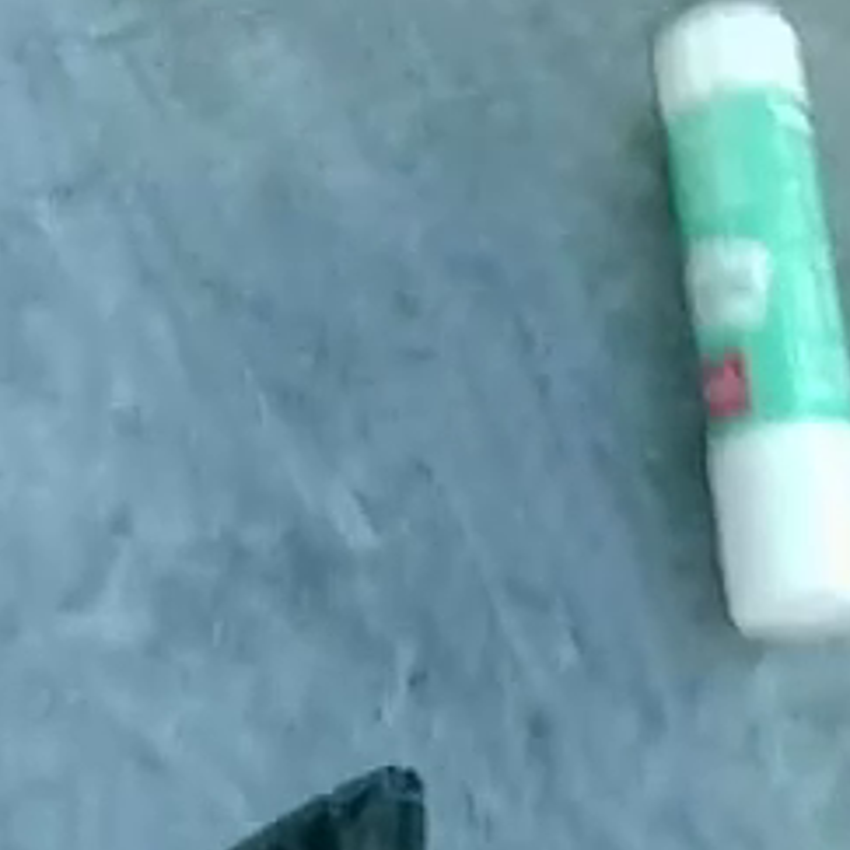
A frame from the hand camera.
Q1. I'd like the distance from the camera to the glue stick @ (774, 323). (Unit: cm) Reply in plain English.
A1. I'd estimate 20.2 cm.

Q2. need width of the glue stick @ (774, 323)
(Unit: cm) Reply in plain English.
A2. That'd be about 1.9 cm.

